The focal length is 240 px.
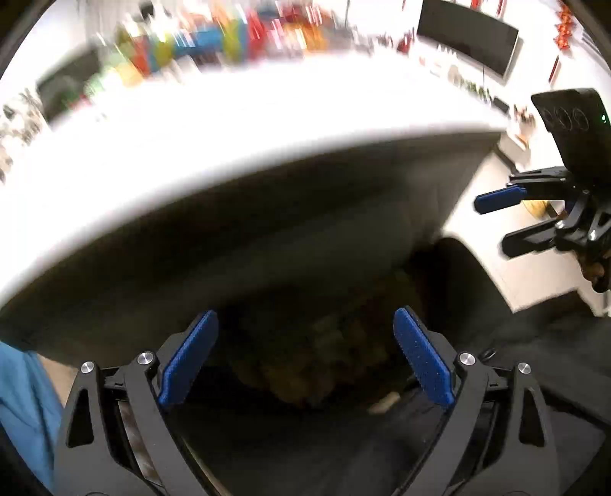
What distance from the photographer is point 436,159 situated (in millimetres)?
191

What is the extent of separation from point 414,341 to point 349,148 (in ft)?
0.34

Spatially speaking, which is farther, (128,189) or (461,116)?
(461,116)

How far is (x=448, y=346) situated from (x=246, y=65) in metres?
0.30

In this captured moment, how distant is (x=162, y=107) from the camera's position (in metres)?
0.13

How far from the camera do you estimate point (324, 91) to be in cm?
15.8

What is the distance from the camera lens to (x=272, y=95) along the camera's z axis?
0.472 feet

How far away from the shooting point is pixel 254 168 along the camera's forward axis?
0.10 meters

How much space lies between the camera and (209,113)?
0.406 ft

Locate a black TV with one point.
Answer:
(465,41)

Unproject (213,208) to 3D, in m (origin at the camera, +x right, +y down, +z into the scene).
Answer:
(-0.046, -0.019, 0.108)

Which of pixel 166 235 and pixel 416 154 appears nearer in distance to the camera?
pixel 166 235

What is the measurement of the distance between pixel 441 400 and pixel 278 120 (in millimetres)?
151

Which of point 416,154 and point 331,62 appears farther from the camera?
point 331,62

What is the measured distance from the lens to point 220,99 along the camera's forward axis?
13.8 centimetres

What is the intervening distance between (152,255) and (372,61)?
408 millimetres

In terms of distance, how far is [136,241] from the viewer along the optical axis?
0.306ft

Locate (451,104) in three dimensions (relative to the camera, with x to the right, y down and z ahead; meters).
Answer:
(0.182, -0.182, 0.215)

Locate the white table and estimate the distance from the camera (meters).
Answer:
(228, 126), 0.114 meters
